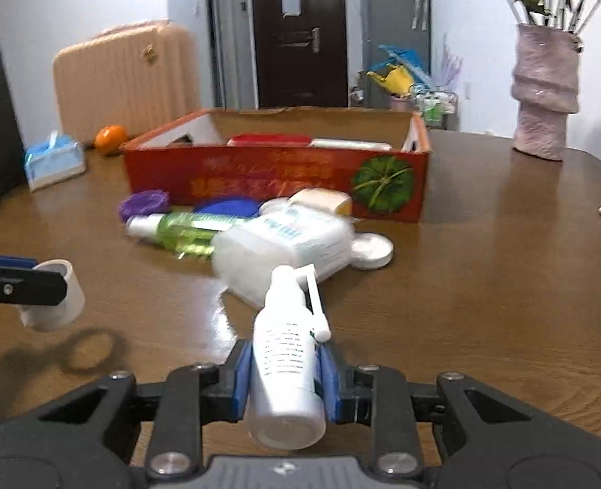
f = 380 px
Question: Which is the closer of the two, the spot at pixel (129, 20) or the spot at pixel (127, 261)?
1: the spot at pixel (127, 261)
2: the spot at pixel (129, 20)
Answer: 1

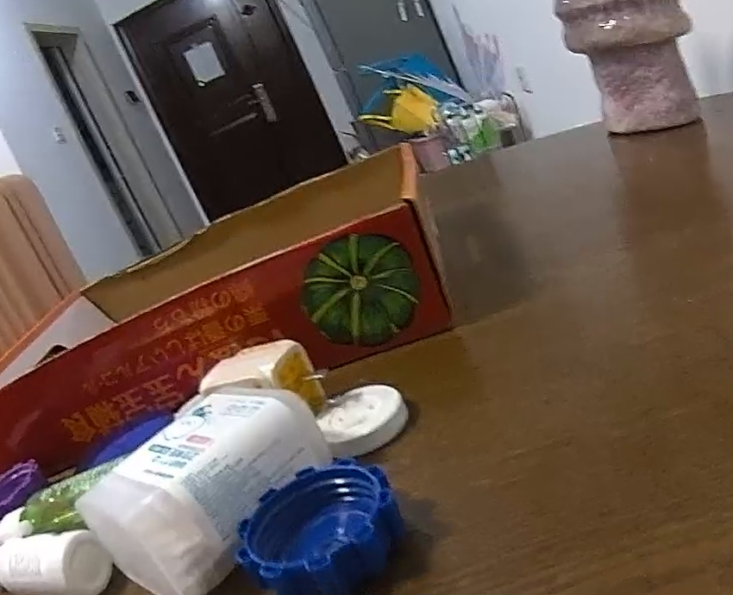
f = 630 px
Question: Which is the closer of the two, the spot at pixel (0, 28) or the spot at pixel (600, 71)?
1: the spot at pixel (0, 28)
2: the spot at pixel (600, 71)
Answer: 2

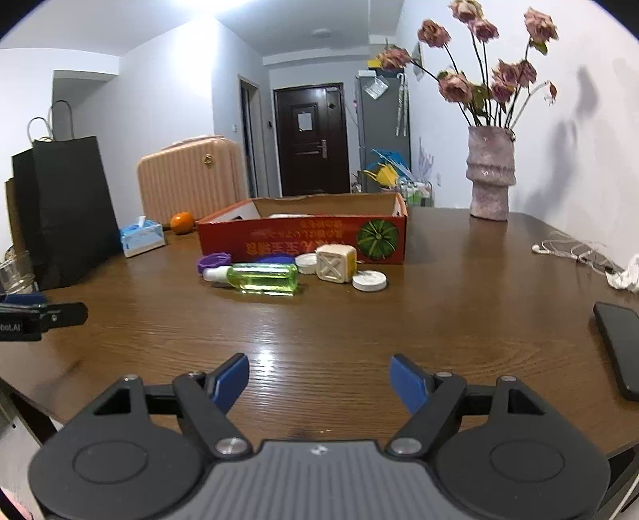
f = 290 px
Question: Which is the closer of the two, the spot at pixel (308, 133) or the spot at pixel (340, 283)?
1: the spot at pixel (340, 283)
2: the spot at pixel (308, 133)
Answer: 1

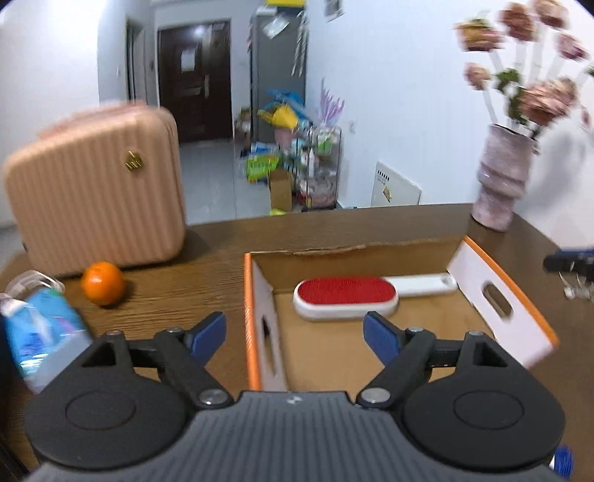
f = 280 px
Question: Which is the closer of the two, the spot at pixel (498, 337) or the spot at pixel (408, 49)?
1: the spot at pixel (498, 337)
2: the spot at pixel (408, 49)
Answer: 1

